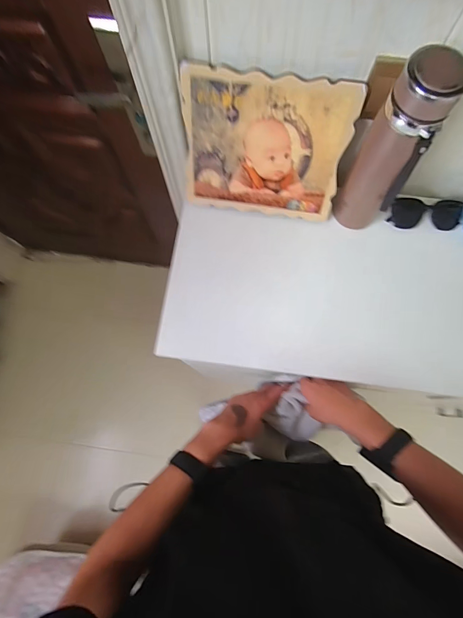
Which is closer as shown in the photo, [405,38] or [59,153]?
[405,38]

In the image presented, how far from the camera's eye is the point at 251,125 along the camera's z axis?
52.1cm

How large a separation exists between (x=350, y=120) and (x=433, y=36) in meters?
0.12

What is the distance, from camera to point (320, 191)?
57.6 cm

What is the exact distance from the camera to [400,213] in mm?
613

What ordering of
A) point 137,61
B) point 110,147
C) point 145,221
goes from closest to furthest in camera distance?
point 137,61, point 110,147, point 145,221

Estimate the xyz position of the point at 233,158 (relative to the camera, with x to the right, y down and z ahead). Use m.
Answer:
(0.004, -0.255, 0.561)

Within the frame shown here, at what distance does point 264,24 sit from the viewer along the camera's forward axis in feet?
1.40

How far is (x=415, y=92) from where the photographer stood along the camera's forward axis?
0.37 m

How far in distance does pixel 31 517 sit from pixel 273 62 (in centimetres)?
195.4

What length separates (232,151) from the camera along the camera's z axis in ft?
1.82

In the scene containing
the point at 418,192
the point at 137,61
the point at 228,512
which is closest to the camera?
the point at 228,512

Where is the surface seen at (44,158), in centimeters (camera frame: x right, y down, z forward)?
(-63.2, -50.5, 112.8)

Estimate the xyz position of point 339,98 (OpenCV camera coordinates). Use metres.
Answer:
(0.156, -0.303, 0.475)

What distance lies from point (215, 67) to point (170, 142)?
0.570 feet

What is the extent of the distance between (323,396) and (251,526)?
0.23 m

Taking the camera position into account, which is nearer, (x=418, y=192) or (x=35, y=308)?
(x=418, y=192)

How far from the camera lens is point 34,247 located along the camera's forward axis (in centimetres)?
174.9

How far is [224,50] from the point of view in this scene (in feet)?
1.52

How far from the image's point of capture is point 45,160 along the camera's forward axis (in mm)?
1137

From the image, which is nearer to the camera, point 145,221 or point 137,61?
point 137,61

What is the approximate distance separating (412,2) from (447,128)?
0.673 ft

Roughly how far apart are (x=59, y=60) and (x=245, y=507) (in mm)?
942
